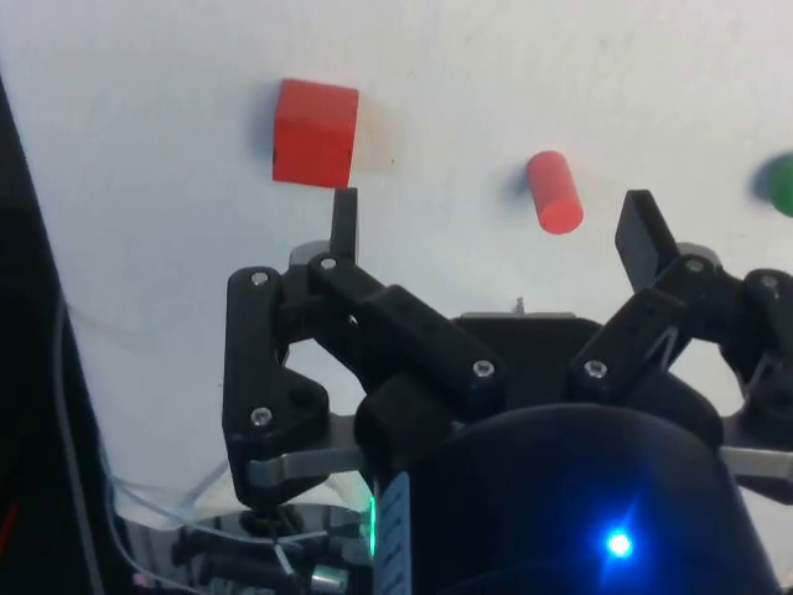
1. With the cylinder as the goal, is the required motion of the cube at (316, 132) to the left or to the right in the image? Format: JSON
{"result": "right"}
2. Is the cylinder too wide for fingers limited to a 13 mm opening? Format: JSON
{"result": true}
